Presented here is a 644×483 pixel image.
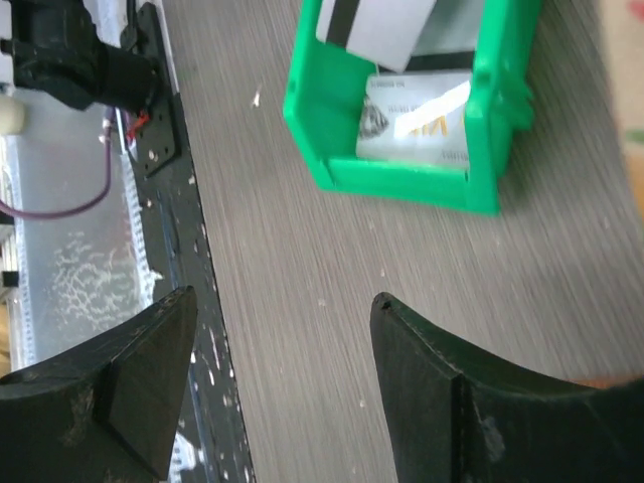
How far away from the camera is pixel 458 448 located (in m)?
0.074

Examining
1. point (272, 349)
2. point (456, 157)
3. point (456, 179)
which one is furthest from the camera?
point (272, 349)

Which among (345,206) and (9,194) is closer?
(345,206)

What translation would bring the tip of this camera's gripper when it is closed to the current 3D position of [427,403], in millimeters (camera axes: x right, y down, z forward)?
(35, 13, -58)

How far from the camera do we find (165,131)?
17.99 inches

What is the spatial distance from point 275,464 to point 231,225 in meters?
0.211

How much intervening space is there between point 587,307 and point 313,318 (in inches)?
7.15

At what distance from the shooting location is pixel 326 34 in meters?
0.247

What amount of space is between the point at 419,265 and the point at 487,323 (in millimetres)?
55

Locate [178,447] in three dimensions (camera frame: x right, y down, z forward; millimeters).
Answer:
(-146, 210, 430)

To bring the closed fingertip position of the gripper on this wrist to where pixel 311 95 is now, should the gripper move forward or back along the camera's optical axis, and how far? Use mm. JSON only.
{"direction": "forward", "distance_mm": 117}

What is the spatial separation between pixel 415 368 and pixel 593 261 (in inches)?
7.19

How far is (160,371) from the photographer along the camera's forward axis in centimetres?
10.6

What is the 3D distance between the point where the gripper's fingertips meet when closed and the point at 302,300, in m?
0.202

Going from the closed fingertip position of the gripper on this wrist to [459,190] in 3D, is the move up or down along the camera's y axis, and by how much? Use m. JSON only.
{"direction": "up", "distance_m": 0.047}

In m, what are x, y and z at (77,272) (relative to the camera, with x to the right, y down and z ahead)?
(-0.341, 0.043, 0.582)

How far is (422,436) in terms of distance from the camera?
0.309 feet

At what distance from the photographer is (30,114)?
71.9cm

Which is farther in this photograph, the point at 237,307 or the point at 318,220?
the point at 237,307

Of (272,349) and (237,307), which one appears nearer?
(272,349)

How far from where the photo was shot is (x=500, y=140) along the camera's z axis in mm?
226

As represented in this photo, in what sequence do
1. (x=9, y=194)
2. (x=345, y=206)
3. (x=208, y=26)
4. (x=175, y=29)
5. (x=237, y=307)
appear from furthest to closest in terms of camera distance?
1. (x=9, y=194)
2. (x=175, y=29)
3. (x=208, y=26)
4. (x=237, y=307)
5. (x=345, y=206)

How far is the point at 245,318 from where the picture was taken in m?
0.387

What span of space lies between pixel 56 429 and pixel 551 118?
0.879 feet

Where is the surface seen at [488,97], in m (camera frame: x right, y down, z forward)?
(0.072, -0.063, 0.194)

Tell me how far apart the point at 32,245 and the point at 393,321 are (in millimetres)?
760

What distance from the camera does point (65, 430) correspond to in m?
0.060
